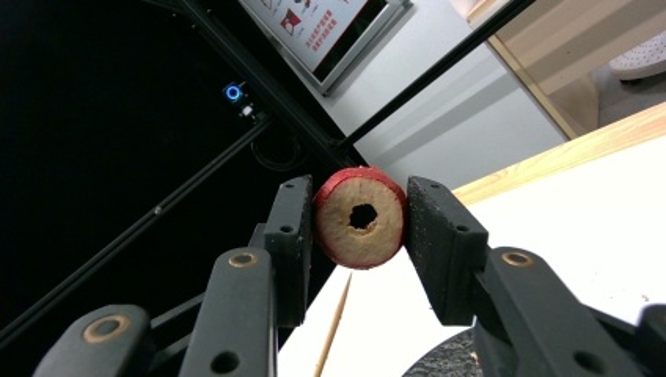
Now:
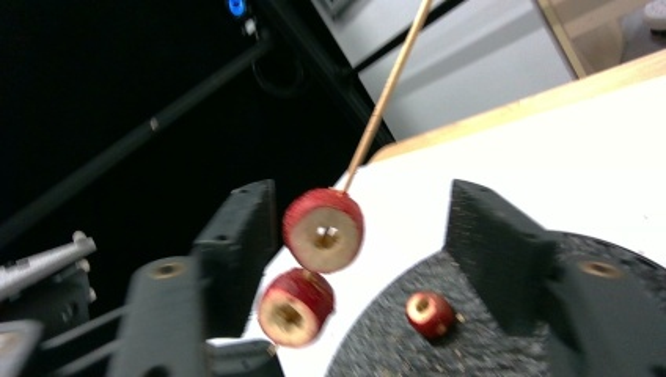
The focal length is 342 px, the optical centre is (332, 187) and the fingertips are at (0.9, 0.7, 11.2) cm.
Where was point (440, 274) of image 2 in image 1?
[449, 369]
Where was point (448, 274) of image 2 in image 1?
[457, 369]
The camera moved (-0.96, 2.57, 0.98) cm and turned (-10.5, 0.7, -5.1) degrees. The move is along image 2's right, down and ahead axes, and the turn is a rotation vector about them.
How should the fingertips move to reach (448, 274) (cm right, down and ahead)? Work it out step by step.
In image 1: (457, 369)
Lens distortion: small
Without the rotation = (457, 369) rotated by (10.5, -0.7, 5.1) degrees = (430, 304)
Parallax in y = 304 - 274 = 30 px
Pixels from centre = 304 - 187 = 117 px
Depth = (focal length · move down - pixels from centre · move ahead) / parallax = (342 · 2.57 - 117 · 0.98) / 30 = (878.94 - 114.66) / 30 = 764.28 / 30 = 25.5 cm
Right of the camera = (x - centre x) · depth / focal length = (448 - 332) · 25.5 / 342 = 8.6 cm
Down from the camera = (y - centre y) · depth / focal length = (274 - 187) · 25.5 / 342 = 6.5 cm
Offset = (right, down, depth) - fingertips = (8.6, 6.5, 25.5) - (0.9, 0.7, 11.2) = (7.7, 5.8, 14.3) cm
Between the fingers? no
